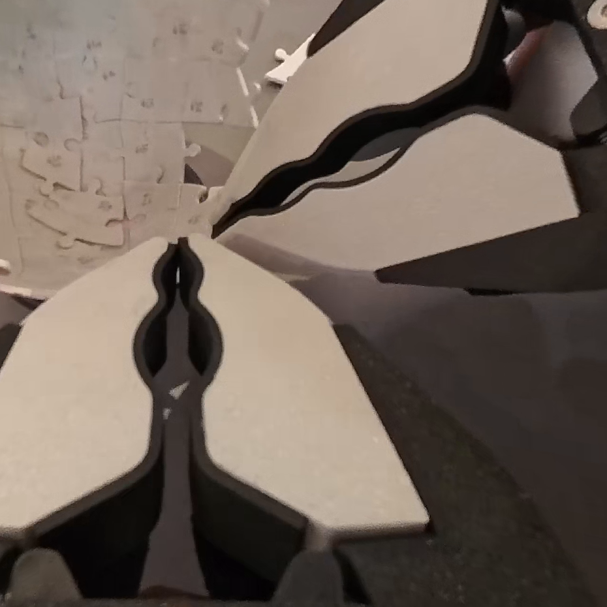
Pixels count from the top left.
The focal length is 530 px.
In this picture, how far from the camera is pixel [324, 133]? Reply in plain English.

Measured from the camera, pixel [324, 133] is 13.4 centimeters away.

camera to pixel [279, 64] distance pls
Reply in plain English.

Looking through the camera, pixel [279, 64] is about 25.8 centimeters away.

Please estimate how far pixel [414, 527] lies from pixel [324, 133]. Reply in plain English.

The straight-line distance between pixel [414, 527] and pixel [324, 133] is 9.5 centimeters.

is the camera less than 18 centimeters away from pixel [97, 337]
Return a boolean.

true

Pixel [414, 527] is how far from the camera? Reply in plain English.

The z-distance from the camera to pixel [414, 527] is 6.9 centimeters.

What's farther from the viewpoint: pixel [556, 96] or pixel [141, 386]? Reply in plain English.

Out of pixel [556, 96] and pixel [141, 386], the one further from the camera is pixel [556, 96].

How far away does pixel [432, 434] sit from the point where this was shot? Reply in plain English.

Judging by eye, pixel [432, 434] is 8.2 centimeters from the camera.

